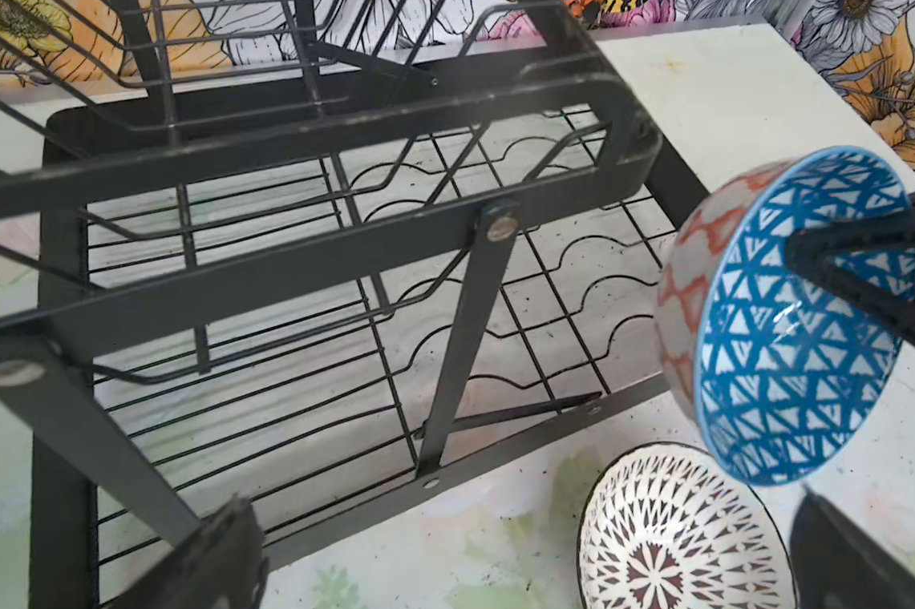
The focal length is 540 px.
In this frame, does nudging the gripper right put more distance between it and the dish rack at <342, 264>? Write 1 for yes and 0 for no.
1
is the white patterned bowl at <684, 557> on the right of the claw? Write 1 for yes and 0 for no.
1
Toward the blue bowl at <796, 356> in the image: is the dish rack at <342, 264> moved up or down?
Down
Depth from the camera, the blue bowl at <796, 356> as reference: is the dish rack at <342, 264> farther or closer?
Closer
left or right: which way must the blue bowl at <796, 356> be moved to line up with the gripper?
Left
From the camera's point of view, does the dish rack at <342, 264> need to move closer or farther to get to the white patterned bowl at <684, 557>?
Farther
Toward the white patterned bowl at <684, 557> in the image: is the dish rack at <342, 264> moved up or down?
Down
